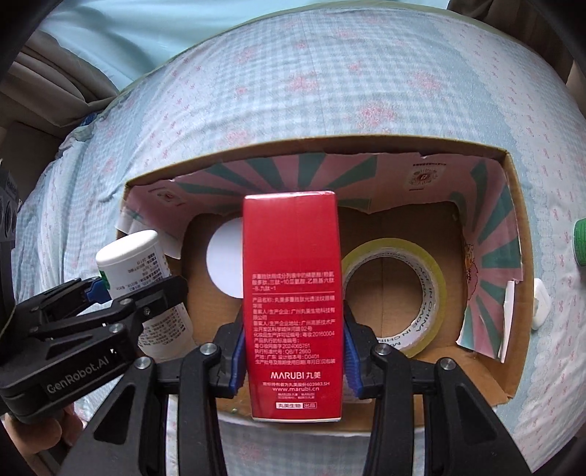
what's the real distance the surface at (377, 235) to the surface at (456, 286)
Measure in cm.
9.0 centimeters
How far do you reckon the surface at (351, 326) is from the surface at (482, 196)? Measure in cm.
14.3 centimeters
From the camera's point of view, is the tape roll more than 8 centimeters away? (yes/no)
Yes
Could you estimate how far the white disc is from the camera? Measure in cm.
18.3 centimeters
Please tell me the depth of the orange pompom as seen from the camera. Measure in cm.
I don't see an orange pompom.
